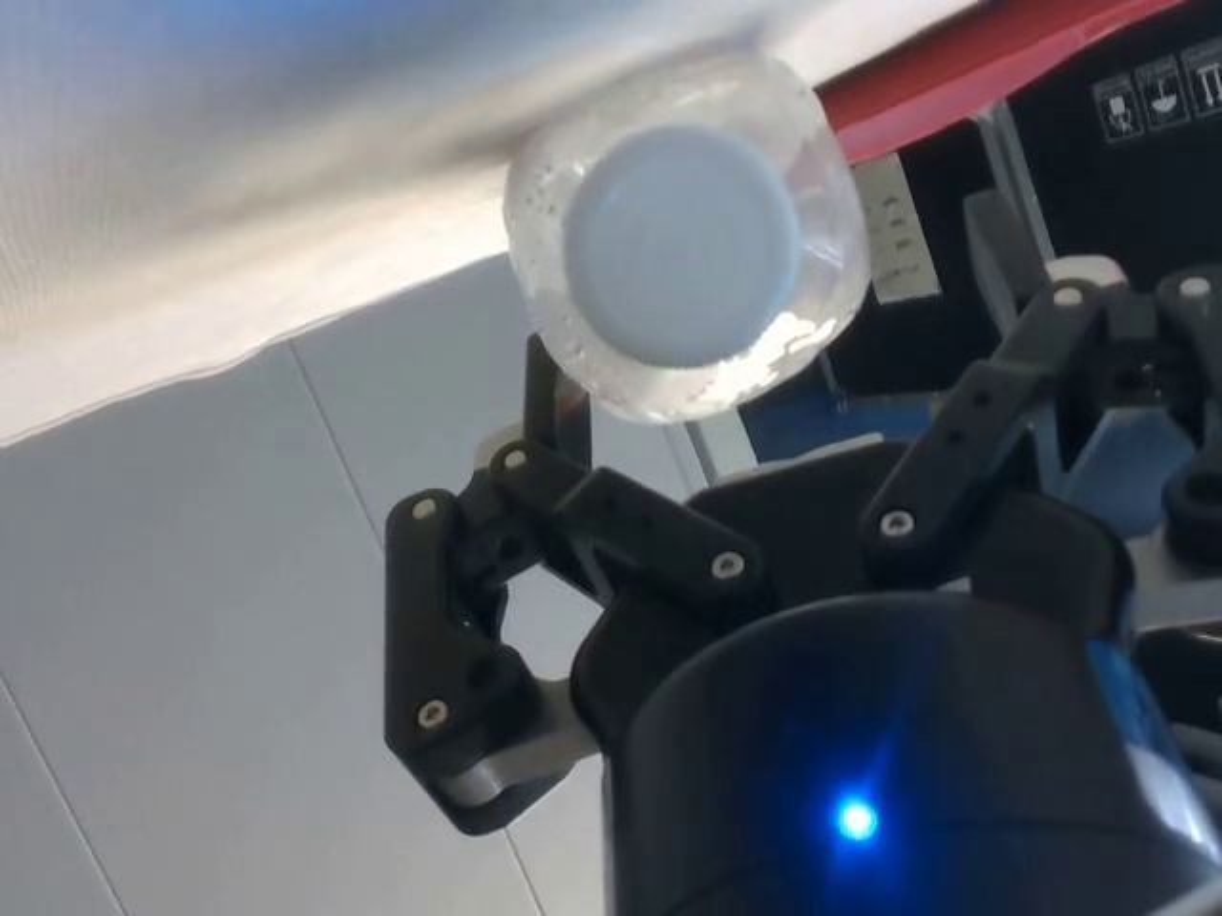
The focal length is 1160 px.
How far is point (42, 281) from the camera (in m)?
0.18
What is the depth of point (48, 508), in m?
1.07
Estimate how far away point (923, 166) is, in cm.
235.6
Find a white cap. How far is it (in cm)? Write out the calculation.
Position in the image: (680, 224)
Endpoints: (682, 126), (682, 367)
Size in the image = 367 - 126 = 241 px
Physical size ≈ 3.0 cm
Distance = focal length * physical size / size in the image = 1160 * 3.0 / 241 = 14.4 cm
